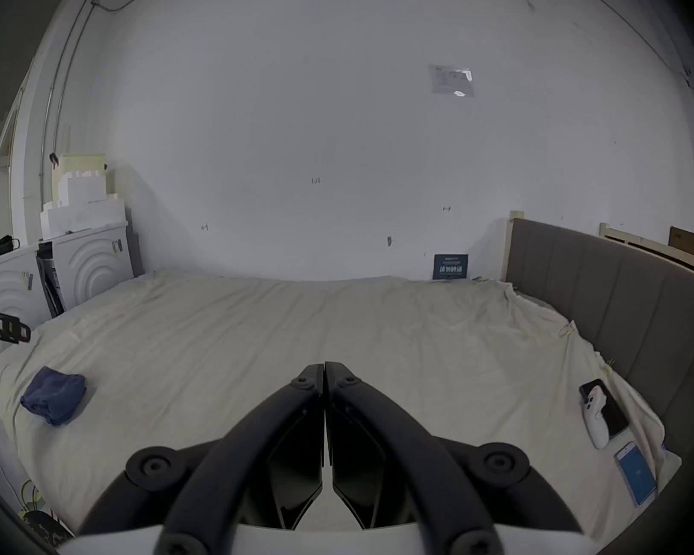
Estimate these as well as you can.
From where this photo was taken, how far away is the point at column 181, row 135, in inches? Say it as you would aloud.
Thirty-nine inches

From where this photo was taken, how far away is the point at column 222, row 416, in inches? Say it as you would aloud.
Fifteen inches

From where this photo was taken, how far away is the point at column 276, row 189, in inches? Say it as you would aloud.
Forty-two inches

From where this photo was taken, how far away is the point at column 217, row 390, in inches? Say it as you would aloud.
Seventeen inches

